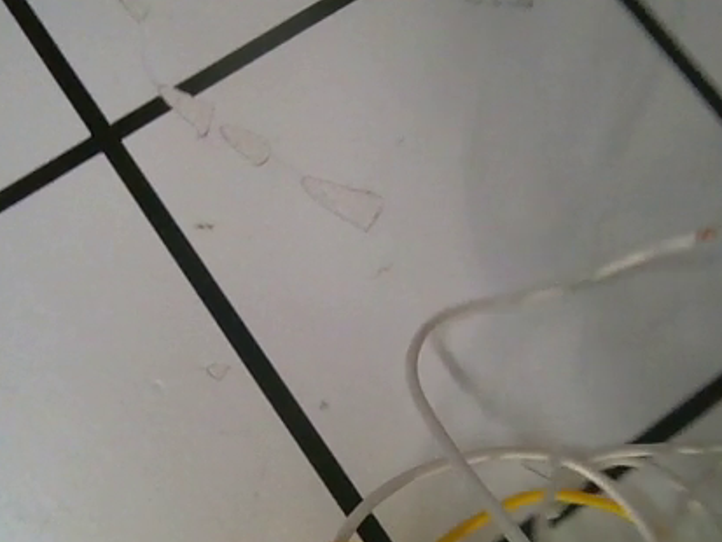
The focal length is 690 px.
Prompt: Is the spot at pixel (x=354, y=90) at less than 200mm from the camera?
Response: Yes

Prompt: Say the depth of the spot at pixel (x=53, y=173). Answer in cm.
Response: 12.4cm

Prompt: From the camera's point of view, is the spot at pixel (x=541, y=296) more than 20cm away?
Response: No

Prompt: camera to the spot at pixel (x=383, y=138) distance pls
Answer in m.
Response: 0.131m

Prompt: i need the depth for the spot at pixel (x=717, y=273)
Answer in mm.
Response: 130mm

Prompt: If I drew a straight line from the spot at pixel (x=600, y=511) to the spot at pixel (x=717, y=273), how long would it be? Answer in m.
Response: 0.048m

